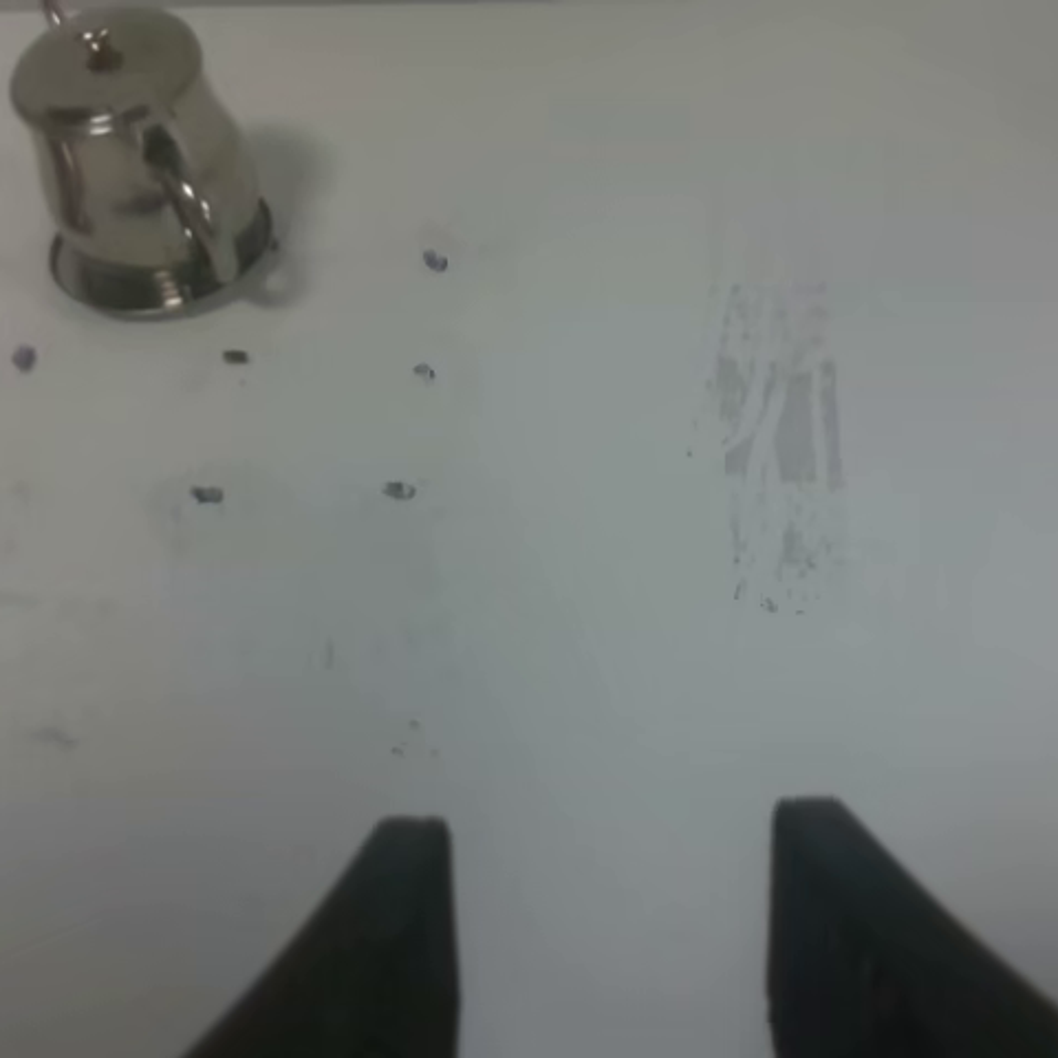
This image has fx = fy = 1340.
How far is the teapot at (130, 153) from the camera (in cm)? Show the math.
Real size ≈ 7.7 cm
Edges: (41, 174), (236, 129)
Size in pixels = sqrt((236 - 41)^2 + (174 - 129)^2) = 200 px
Depth = focal length * real size / size in pixels = 1340 * 7.7 / 200 = 51.6 cm
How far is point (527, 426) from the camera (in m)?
0.50
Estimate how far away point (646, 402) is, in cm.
50.8
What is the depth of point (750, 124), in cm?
61.2
